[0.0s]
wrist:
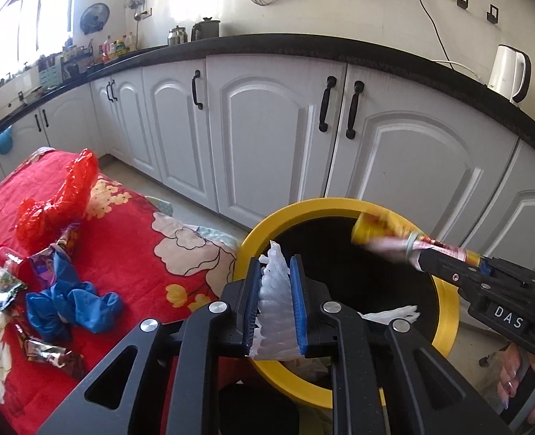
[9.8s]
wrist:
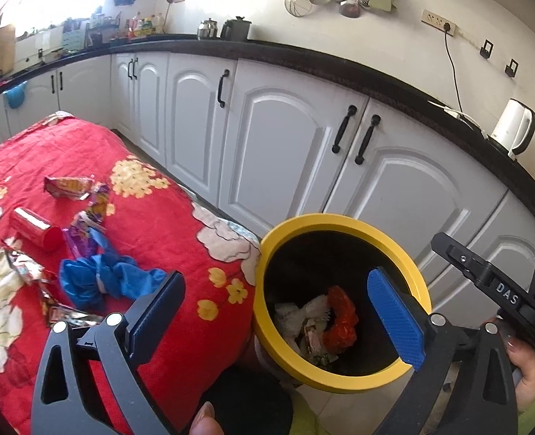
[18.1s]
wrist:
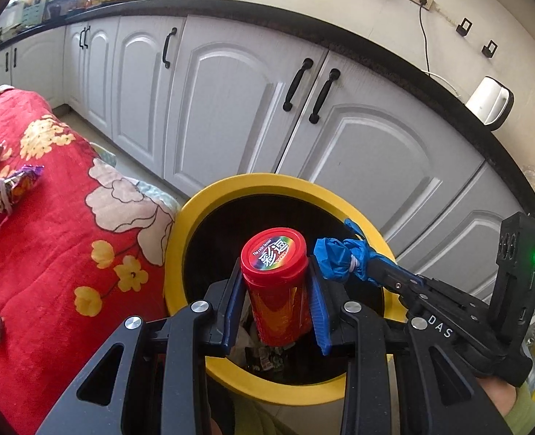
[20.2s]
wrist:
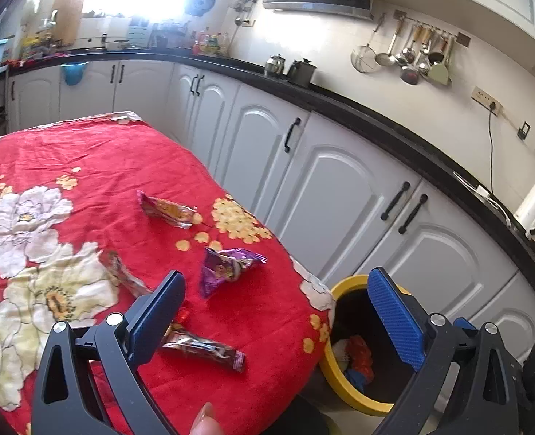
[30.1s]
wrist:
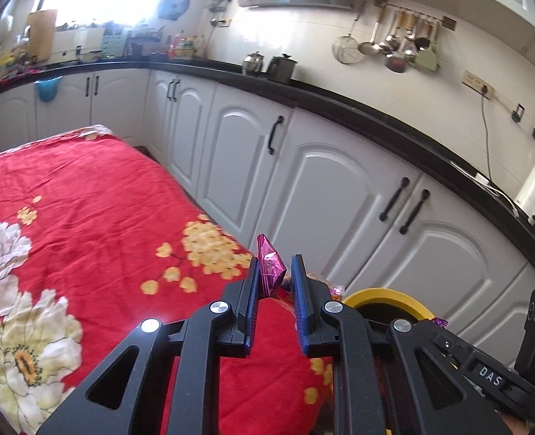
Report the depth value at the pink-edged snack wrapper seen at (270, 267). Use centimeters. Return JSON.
{"estimate_cm": 11.4}
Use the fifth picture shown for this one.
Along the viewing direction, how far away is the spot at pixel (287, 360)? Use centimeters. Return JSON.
{"estimate_cm": 16.8}
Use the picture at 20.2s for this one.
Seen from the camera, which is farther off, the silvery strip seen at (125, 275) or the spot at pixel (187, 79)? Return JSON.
{"estimate": "spot at pixel (187, 79)"}
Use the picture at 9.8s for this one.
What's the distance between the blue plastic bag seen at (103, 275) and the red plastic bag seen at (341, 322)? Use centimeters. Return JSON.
{"estimate_cm": 41.5}
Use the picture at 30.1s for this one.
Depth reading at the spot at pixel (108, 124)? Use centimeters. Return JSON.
{"estimate_cm": 114.8}
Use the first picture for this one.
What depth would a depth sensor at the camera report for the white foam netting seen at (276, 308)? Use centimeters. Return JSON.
{"estimate_cm": 10.6}
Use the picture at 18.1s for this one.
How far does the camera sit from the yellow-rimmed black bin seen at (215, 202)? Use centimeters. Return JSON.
{"estimate_cm": 25.0}
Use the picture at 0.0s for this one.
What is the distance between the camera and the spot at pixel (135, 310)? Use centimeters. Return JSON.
{"estimate_cm": 13.1}
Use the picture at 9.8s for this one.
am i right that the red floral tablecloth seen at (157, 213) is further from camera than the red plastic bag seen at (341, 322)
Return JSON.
{"estimate": false}
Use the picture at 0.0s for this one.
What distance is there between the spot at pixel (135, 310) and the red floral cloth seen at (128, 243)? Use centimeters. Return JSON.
{"estimate_cm": 6.6}
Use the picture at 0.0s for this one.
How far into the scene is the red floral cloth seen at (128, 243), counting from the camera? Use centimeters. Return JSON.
{"estimate_cm": 17.1}
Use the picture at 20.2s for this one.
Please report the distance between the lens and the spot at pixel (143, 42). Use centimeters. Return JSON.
{"estimate_cm": 124.8}
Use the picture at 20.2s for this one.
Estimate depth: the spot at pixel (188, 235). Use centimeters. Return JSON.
{"estimate_cm": 26.9}
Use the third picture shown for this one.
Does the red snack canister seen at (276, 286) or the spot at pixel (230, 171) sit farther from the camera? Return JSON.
{"estimate": "spot at pixel (230, 171)"}
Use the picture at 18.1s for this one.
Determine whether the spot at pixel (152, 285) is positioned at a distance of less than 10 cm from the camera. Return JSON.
{"estimate": false}
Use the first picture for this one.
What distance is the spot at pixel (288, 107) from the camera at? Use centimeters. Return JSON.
{"estimate_cm": 47.9}
